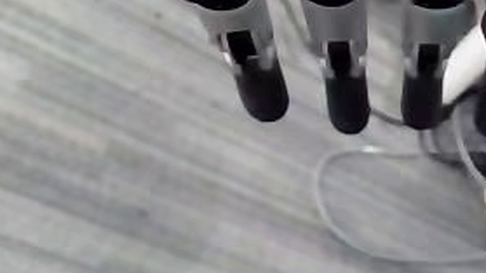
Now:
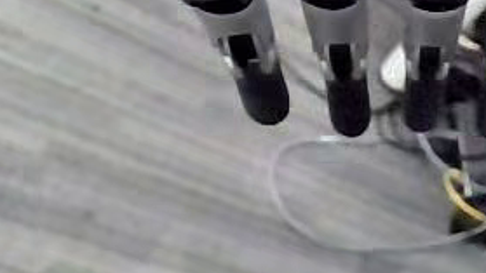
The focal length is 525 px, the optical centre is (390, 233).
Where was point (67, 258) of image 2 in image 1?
[121, 254]
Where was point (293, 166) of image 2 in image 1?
[338, 175]
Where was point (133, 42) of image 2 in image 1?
[191, 50]
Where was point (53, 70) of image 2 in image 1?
[117, 74]
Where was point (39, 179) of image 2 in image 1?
[99, 178]
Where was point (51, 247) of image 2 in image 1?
[107, 243]
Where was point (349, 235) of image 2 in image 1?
[388, 245]
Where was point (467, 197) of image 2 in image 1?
out of view
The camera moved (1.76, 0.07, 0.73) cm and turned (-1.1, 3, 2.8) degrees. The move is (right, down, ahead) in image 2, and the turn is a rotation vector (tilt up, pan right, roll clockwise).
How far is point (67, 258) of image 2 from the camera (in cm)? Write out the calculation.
Match in image 1: (121, 254)
Lens distortion: small
Without the rotation = (121, 254) rotated by (1.1, -3, -2.8) degrees = (87, 259)
Parallax in x = 87 − 67 = 20 px
Pixels from centre = 87 − 390 = -303 px
Depth = (focal length × move right − pixels from centre × move ahead) ÷ parallax = (525 × 1.76 − (-303) × 0.73) ÷ 20 = (924 − (-221.19)) ÷ 20 = 1145.19 ÷ 20 = 57.3 cm
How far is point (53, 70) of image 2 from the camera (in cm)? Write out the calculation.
Match in image 1: (117, 74)
Lens distortion: small
Without the rotation = (117, 74) rotated by (1.1, -3, -2.8) degrees = (71, 73)
Parallax in x = 71 − 53 = 18 px
Pixels from centre = 71 − 390 = -319 px
Depth = (focal length × move right − pixels from centre × move ahead) ÷ parallax = (525 × 1.76 − (-319) × 0.73) ÷ 18 = (924 − (-232.87)) ÷ 18 = 1156.87 ÷ 18 = 64.3 cm
